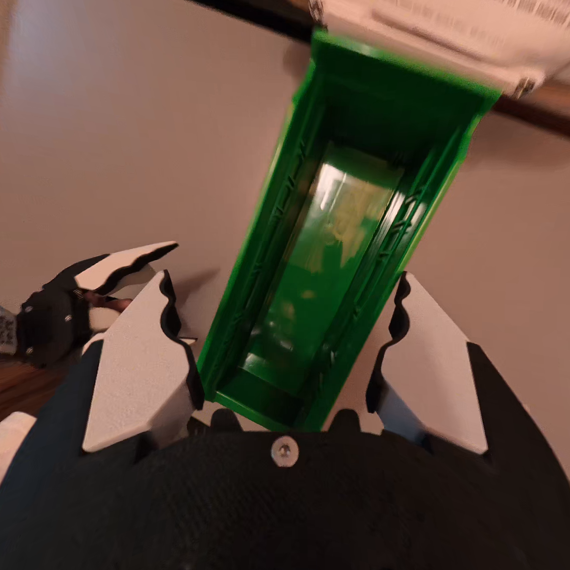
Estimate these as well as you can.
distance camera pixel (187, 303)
around 39.0 centimetres
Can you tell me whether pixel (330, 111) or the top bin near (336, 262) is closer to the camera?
pixel (330, 111)
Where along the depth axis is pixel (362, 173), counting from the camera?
around 24.4 centimetres
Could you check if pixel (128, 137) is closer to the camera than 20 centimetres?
no
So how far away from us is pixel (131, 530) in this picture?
around 4.0 centimetres
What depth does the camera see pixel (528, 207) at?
around 29.5 centimetres
